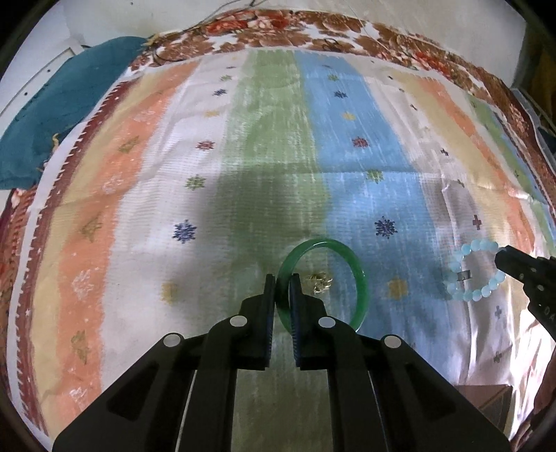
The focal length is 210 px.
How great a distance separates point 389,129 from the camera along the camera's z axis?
244 millimetres

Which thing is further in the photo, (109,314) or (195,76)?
(195,76)

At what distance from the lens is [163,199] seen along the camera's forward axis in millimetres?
191

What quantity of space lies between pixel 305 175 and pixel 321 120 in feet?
0.32

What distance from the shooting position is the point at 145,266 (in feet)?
0.52

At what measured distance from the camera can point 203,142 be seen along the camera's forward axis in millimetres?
227

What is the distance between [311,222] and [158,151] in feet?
0.67

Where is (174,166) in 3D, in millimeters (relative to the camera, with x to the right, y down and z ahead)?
(-120, -71, 211)

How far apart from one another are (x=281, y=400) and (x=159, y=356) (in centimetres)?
11.1

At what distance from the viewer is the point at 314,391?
121 mm

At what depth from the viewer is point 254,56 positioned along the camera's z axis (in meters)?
0.35

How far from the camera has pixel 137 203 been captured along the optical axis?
188 millimetres

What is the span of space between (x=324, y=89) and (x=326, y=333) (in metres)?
0.34

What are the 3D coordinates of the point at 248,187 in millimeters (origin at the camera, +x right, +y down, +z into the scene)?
(-31, -40, 201)

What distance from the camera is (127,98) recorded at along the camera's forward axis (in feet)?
1.00

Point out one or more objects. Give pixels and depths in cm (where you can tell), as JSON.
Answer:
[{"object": "green bangle", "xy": [359, 278]}, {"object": "teal pillow", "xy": [62, 107]}, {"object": "floral brown-red sheet", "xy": [278, 27]}, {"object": "bead bracelet", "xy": [478, 274]}, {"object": "striped cloth", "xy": [243, 156], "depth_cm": 21.8}]

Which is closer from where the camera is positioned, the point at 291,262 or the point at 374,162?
the point at 291,262

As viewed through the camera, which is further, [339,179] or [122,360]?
[339,179]
